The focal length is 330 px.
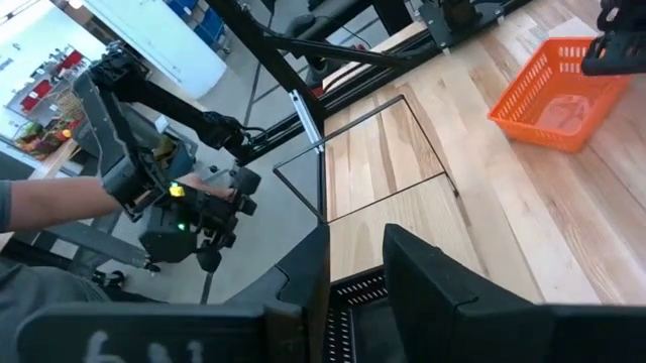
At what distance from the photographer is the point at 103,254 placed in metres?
2.534

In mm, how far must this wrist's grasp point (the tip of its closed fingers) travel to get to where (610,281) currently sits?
353

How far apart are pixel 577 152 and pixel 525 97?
109mm

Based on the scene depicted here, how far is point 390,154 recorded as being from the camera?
612 millimetres

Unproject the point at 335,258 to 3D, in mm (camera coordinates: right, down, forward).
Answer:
(11, 114, 494)

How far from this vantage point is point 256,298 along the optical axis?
0.061 m

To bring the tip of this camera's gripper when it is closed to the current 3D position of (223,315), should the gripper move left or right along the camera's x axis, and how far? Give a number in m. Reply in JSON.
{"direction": "left", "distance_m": 0.022}

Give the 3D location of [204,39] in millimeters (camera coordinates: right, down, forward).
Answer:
(-1786, -2063, 4728)

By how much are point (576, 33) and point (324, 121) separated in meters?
0.514

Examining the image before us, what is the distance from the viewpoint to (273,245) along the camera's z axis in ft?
6.814

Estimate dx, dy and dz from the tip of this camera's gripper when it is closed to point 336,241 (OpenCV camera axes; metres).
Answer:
(0.003, 0.073, 0.402)

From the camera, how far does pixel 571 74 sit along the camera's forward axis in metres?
0.471

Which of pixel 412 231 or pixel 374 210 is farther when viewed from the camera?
pixel 374 210

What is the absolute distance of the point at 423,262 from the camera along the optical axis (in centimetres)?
7.6

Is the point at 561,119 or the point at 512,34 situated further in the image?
the point at 512,34

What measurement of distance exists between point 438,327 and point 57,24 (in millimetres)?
4948

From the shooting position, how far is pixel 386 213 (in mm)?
483

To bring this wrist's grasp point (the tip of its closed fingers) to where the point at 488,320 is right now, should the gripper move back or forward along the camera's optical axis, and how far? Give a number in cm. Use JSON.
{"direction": "back", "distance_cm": 6.0}

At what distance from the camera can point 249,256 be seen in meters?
2.169

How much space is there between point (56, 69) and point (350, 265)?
14.416 ft

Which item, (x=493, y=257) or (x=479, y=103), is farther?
(x=479, y=103)

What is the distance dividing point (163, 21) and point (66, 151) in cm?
221.7

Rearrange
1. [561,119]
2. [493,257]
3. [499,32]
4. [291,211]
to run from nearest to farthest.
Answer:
[493,257], [561,119], [499,32], [291,211]

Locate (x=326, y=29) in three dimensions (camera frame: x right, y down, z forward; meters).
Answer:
(-0.005, -0.499, 1.072)

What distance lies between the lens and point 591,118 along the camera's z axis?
0.389 metres

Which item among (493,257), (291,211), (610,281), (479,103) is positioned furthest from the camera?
(291,211)

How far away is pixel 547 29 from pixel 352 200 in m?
0.443
